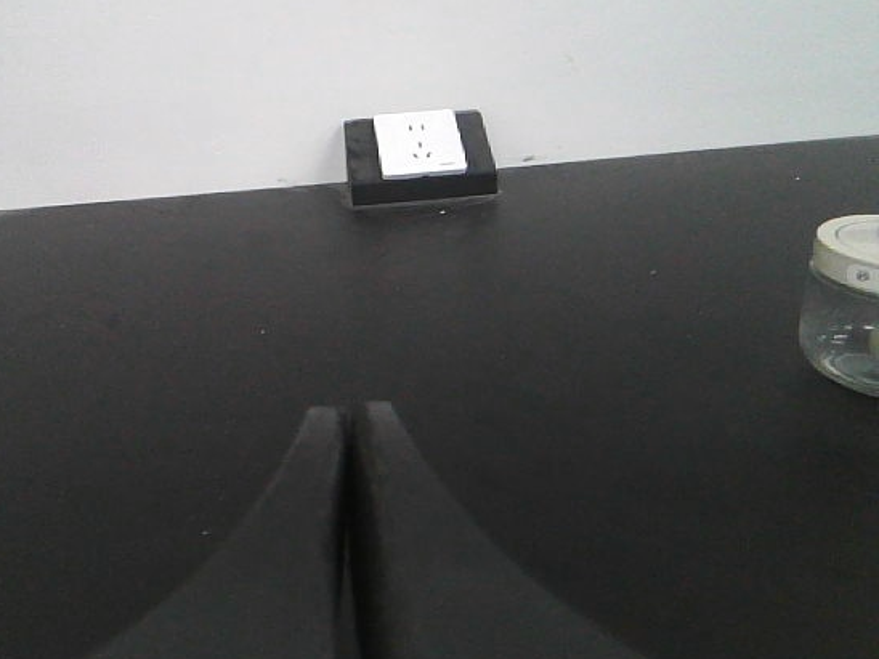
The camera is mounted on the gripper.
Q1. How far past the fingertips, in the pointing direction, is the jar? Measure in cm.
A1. 26.9 centimeters

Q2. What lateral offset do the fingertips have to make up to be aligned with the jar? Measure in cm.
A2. 25.7 centimeters to the right

